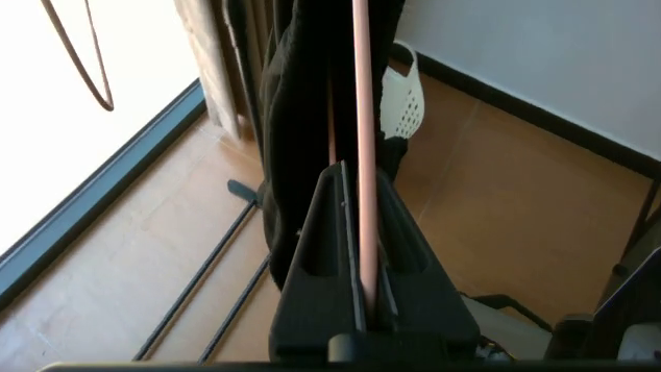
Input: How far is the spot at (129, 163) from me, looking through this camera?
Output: roughly 125.5 centimetres
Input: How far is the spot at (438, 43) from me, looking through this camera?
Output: roughly 140.6 centimetres
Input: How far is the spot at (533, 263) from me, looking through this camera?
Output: roughly 116.3 centimetres
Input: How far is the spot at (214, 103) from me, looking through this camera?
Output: roughly 125.6 centimetres
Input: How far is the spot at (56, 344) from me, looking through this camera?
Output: roughly 99.0 centimetres
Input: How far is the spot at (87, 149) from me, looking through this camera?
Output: roughly 121.5 centimetres
